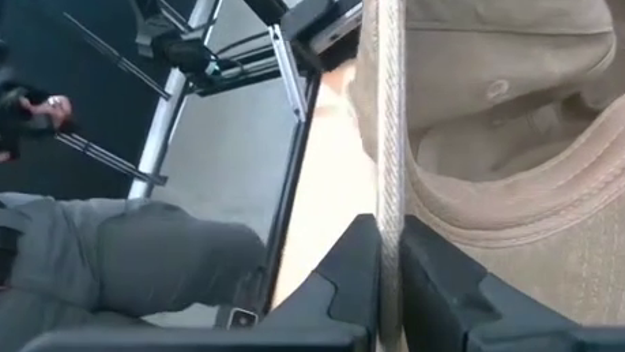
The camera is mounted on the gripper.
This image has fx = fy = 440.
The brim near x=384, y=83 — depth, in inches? About 3.5 in
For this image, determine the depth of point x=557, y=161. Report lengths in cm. About 13.8 cm
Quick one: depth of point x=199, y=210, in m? About 2.118 m
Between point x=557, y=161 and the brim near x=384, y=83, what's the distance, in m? About 0.082 m
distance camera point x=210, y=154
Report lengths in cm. About 226.6 cm
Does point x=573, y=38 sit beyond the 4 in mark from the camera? Yep
